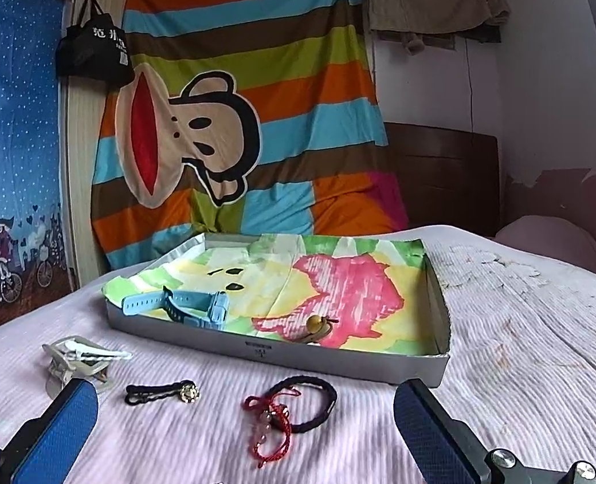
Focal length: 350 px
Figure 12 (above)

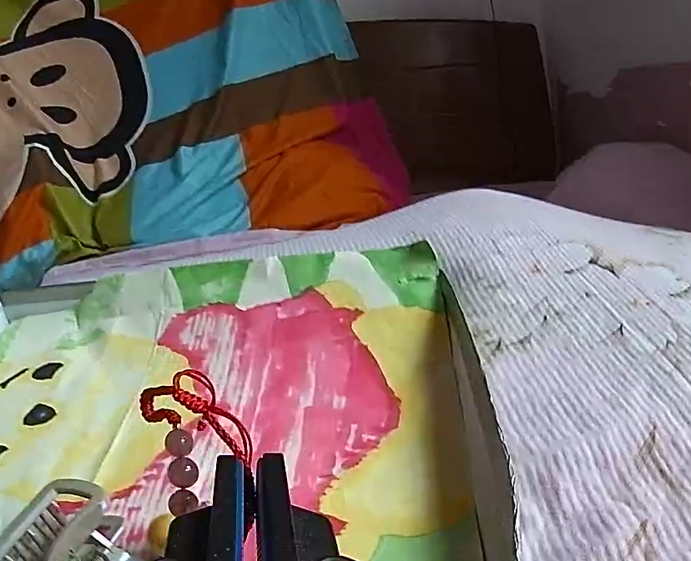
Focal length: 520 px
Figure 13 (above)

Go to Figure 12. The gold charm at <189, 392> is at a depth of 241mm.
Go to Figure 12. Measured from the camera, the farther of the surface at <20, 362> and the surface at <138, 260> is the surface at <138, 260>.
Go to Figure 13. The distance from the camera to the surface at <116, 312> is 337mm.
